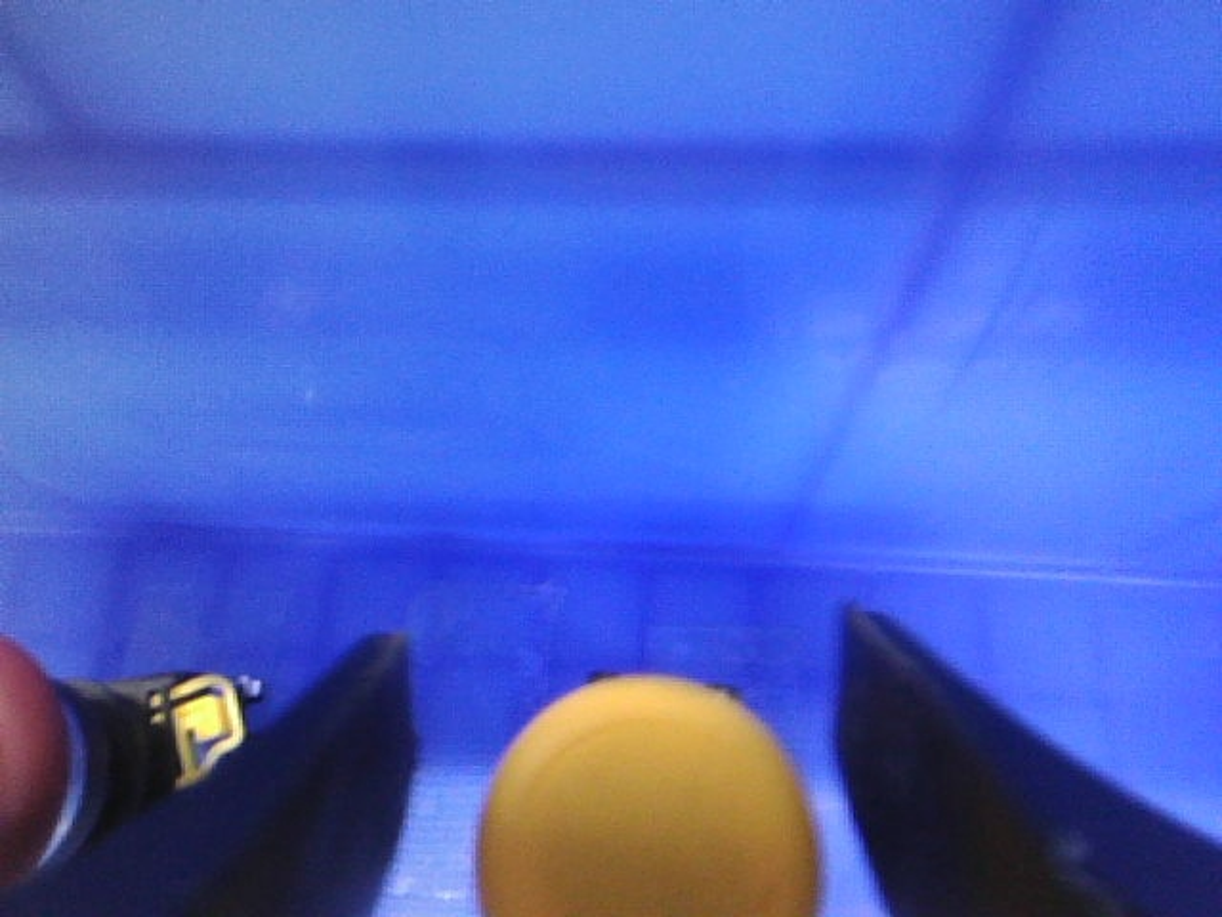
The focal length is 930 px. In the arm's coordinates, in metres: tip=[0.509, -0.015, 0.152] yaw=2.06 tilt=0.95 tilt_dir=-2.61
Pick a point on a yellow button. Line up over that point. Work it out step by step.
Yellow button: pixel (646, 801)
Where the gripper would land: (623, 692)
Gap right in the picture ≈ 0.003 m
Gap up in the picture ≈ -0.015 m
Picture right, in the arm's axes = (cos(yaw), sin(yaw)) = (cos(2.06), sin(2.06)) = (-0.470, 0.883)
Picture up, in the arm's axes = (-sin(yaw), cos(yaw)) = (-0.883, -0.470)
Move = gap right × picture right + gap up × picture up = 0.003 × (-0.470, 0.883) + (-0.015) × (-0.883, -0.470) = (0.012, 0.010) m
New position = tip + move = (0.509, -0.015) + (0.012, 0.010) = (0.521, -0.005) m
Length of the move = √(0.012² + 0.010²) = 0.016 m
Lined up to begin with (within 0.02 m)? 0.016 < 0.02, so yes
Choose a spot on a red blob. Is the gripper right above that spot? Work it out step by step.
Red blob: pixel (31, 715)
Where the gripper would land: (623, 692)
Gap right in the picture ≈ -0.071 m
Gap up in the picture ≈ -0.002 m
Picture right, in the arm's axes = (cos(yaw), sin(yaw)) = (cos(2.06), sin(2.06)) = (-0.470, 0.883)
Picture up, in the arm's axes = (-sin(yaw), cos(yaw)) = (-0.883, -0.470)
Move = gap right × picture right + gap up × picture up = -0.071 × (-0.470, 0.883) + (-0.002) × (-0.883, -0.470) = (0.035, -0.062) m
New position = tip + move = (0.509, -0.015) + (0.035, -0.062) = (0.544, -0.077) m
Length of the move = √(0.035² + (-0.062)²) = 0.071 m
Lined up (within 0.02 m)? 0.071 ≥ 0.02, so no
